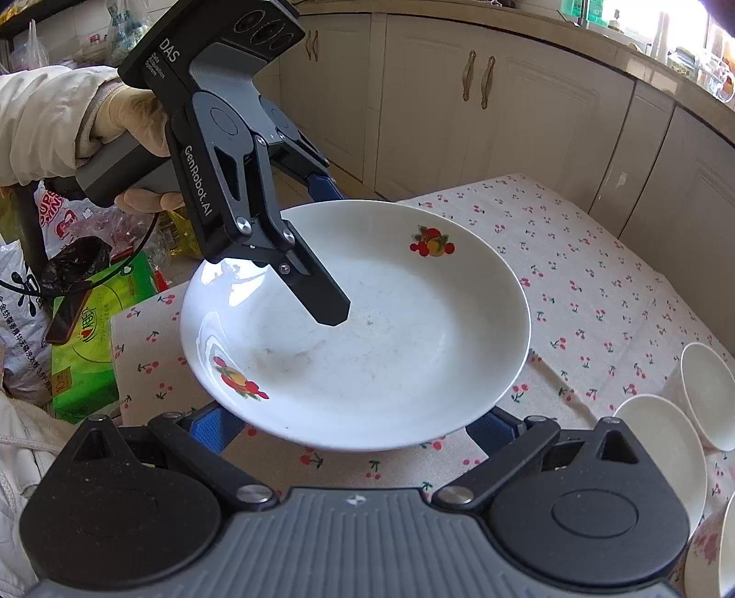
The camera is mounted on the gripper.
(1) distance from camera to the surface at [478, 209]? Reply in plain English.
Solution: I'd estimate 38.8 centimeters.
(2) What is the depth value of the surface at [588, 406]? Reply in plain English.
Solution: About 21.2 centimeters from the camera.
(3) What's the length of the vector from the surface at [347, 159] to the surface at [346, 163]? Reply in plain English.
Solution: Around 2.5 centimeters.
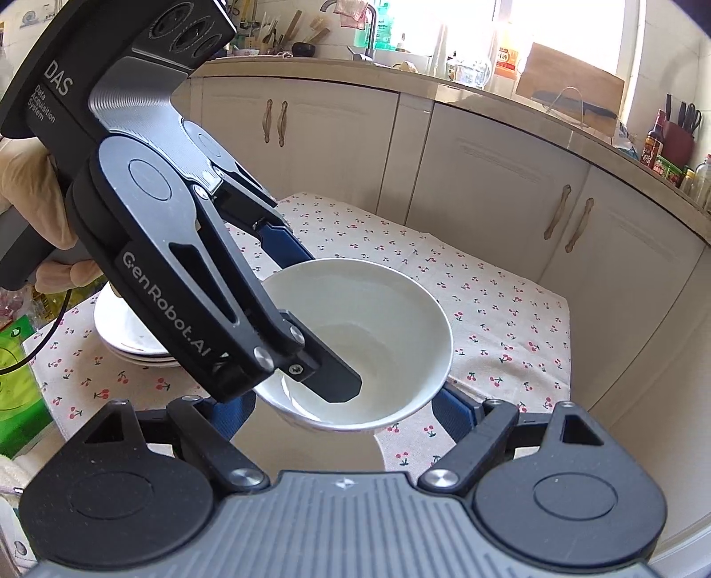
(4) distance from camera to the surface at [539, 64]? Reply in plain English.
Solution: I'd estimate 72.8 centimeters.
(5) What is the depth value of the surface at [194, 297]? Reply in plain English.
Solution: About 7.7 centimeters from the camera.
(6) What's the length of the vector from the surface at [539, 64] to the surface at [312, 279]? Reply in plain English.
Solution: Around 115.3 centimeters.
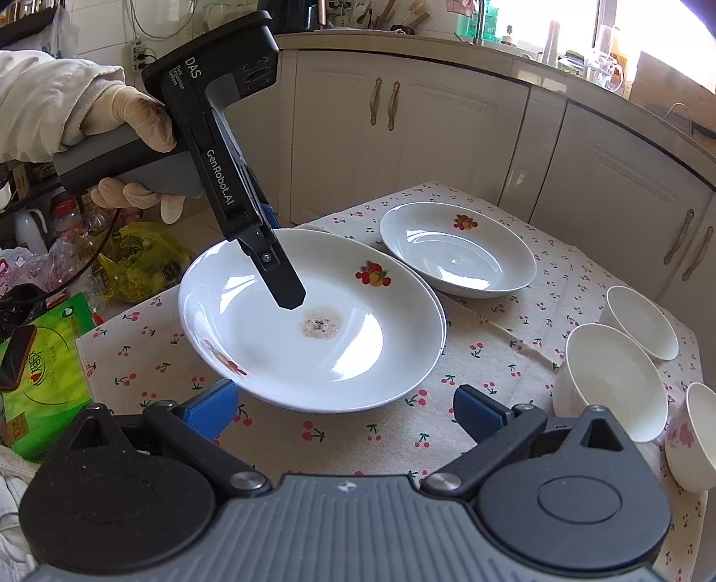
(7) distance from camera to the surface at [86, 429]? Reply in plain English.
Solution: I'd estimate 6.4 centimeters.
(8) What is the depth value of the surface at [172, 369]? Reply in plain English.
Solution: About 22.5 centimeters from the camera.
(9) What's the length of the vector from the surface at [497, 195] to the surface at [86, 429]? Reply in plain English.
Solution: Around 83.0 centimeters.
